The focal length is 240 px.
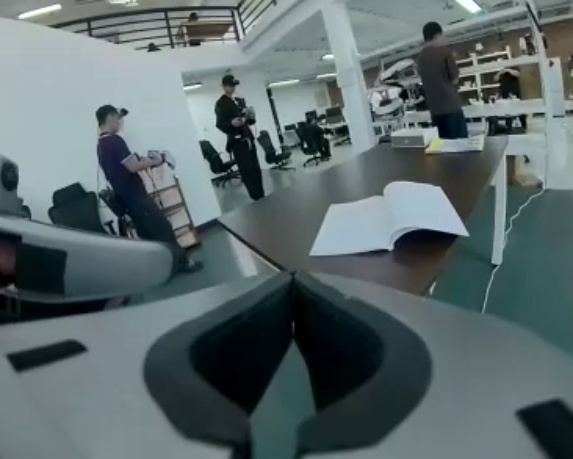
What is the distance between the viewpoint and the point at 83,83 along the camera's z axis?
1.715 metres

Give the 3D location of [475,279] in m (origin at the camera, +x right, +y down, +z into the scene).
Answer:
(1.106, 0.364, 1.235)

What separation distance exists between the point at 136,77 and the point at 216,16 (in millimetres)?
3117

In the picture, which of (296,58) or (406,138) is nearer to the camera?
(406,138)

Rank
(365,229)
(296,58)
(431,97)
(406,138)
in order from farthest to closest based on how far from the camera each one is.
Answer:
(296,58) → (431,97) → (406,138) → (365,229)

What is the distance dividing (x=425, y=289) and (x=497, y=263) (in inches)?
52.95

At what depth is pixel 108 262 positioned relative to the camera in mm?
94

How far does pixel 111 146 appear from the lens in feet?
5.227

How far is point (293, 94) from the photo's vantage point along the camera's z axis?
225.13 inches

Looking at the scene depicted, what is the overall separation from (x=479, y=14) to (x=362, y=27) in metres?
3.115

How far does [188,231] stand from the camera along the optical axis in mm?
2709

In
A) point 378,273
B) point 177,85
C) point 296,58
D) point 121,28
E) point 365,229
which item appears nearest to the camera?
point 378,273

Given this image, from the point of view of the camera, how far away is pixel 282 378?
1.209 metres

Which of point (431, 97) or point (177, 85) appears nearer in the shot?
point (431, 97)

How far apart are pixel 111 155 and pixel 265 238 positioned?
5.593 ft

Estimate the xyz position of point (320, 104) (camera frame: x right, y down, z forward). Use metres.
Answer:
(0.959, -3.486, 5.972)

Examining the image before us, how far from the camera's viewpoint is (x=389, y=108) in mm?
2433

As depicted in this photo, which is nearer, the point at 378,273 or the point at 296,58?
the point at 378,273

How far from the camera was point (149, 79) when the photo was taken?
6.982 ft

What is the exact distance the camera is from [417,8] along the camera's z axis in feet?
8.931

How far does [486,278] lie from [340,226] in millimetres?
1210

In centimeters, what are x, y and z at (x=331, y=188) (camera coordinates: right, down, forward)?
(18.7, -16.6, 97.3)

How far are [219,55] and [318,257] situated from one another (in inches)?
189.03
